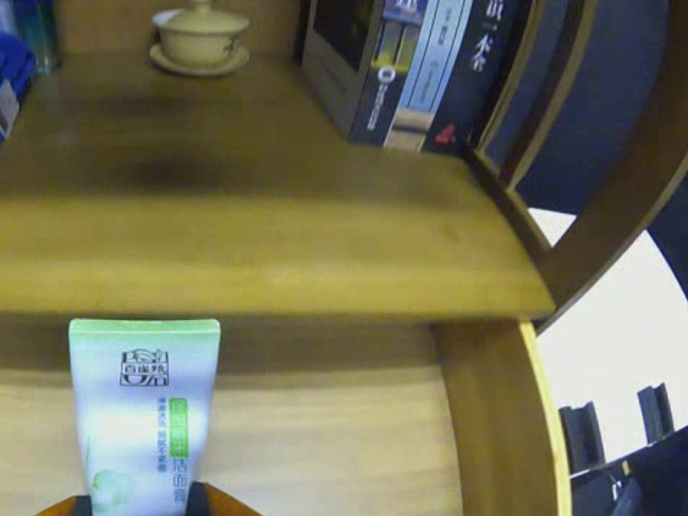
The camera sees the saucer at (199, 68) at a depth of 37.5 cm.
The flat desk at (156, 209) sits 25.8 cm from the camera.
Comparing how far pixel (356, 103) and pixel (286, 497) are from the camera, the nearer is pixel (286, 497).
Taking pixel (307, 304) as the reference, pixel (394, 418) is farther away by 10.2 cm.
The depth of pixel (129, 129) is 31.2 cm.
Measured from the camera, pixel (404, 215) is 31.7 cm away.
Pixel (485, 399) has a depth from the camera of 32.3 cm.
